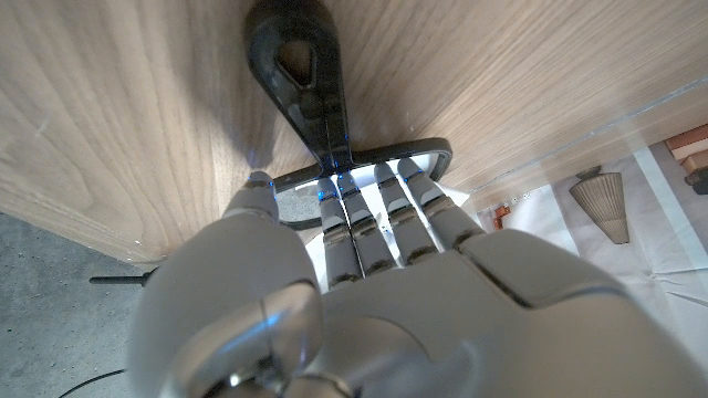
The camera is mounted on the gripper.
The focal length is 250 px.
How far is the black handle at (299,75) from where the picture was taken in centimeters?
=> 8.9 centimeters
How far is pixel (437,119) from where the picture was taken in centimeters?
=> 15.8 centimeters
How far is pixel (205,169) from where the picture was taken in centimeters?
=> 14.7 centimeters
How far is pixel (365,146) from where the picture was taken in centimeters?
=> 15.8 centimeters
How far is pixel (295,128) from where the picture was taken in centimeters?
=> 10.9 centimeters
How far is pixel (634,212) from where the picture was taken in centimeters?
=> 43.1 centimeters
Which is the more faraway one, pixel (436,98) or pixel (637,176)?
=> pixel (637,176)
